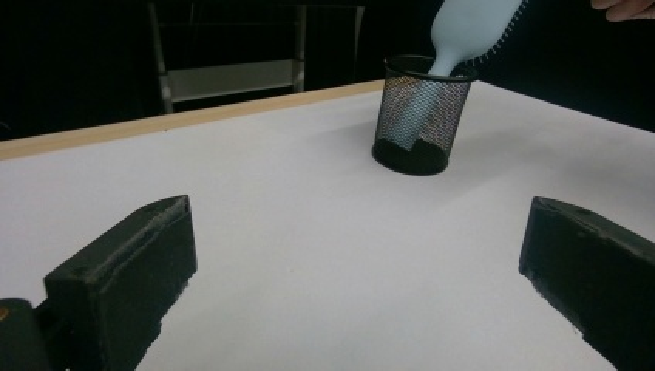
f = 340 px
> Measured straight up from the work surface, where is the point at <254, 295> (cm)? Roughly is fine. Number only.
0
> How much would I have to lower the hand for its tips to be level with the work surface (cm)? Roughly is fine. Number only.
11
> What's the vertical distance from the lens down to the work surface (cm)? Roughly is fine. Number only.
17
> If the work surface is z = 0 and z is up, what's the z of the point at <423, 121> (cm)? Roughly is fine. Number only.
6
